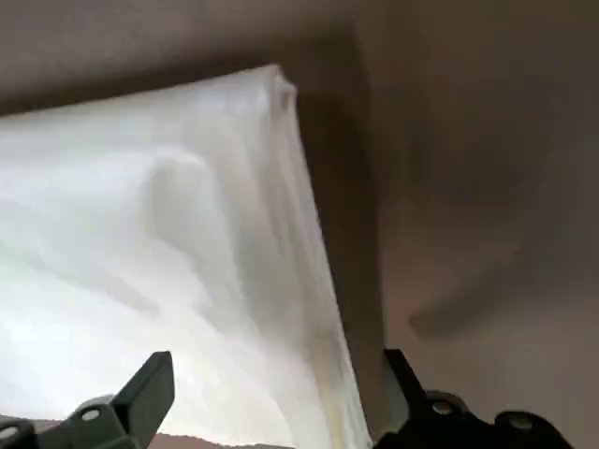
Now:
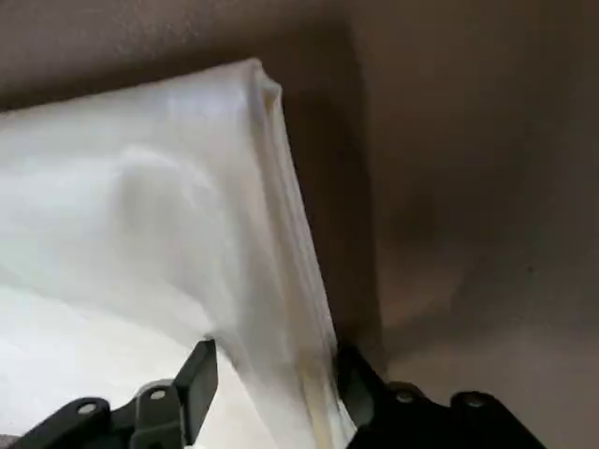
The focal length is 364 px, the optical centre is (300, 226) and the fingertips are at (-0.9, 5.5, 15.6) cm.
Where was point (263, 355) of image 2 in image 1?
[272, 330]
